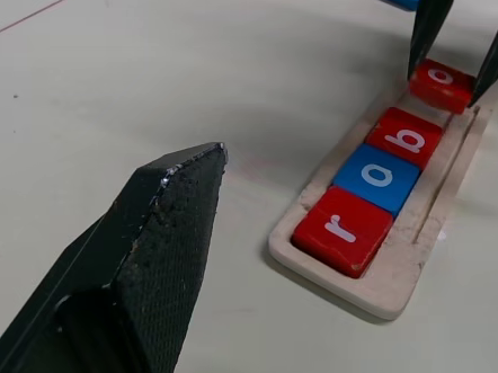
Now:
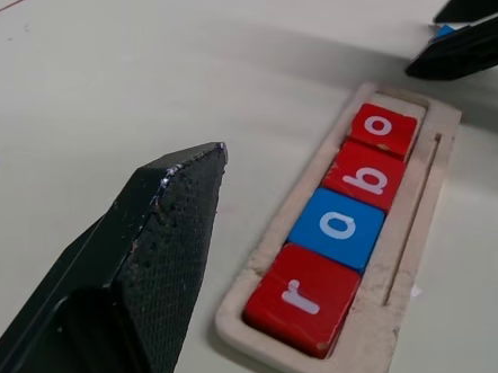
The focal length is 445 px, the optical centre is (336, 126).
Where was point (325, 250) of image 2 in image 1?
[364, 194]
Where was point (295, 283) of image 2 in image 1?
[337, 217]
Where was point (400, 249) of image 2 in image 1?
[431, 199]
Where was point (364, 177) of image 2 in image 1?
[404, 137]
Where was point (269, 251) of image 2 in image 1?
[316, 191]
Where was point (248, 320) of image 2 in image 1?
[295, 242]
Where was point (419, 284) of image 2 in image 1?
[446, 230]
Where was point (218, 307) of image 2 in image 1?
[271, 230]
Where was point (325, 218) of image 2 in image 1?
[366, 168]
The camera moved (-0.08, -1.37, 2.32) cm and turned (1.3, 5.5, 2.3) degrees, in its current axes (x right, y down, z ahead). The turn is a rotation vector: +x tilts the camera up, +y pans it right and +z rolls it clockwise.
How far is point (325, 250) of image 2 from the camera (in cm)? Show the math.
Same point in image 1: (364, 194)
Lens distortion: small
With the camera's turn undone = (364, 194) rotated by (-1.3, -5.5, -2.3) degrees = (324, 204)
Shift in y = 204 − 250 = -46 px
Pixels from centre = 204 − 126 = 78 px
Depth = (focal length × move down − pixels from centre × move ahead) / shift = (445 × (-1.37) − 78 × 2.32) / (-46) = (-609.65 − 180.96) / (-46) = -790.61 / (-46) = 17.2 cm
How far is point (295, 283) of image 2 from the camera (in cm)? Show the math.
Same point in image 1: (337, 217)
Lens distortion: small
With the camera's turn undone = (337, 217) rotated by (-1.3, -5.5, -2.3) degrees = (298, 229)
Shift in y = 229 − 283 = -54 px
Pixels from centre = 229 − 126 = 103 px
Depth = (focal length × move down − pixels from centre × move ahead) / shift = (445 × (-1.37) − 103 × 2.32) / (-54) = (-609.65 − 238.96) / (-54) = -848.61 / (-54) = 15.7 cm
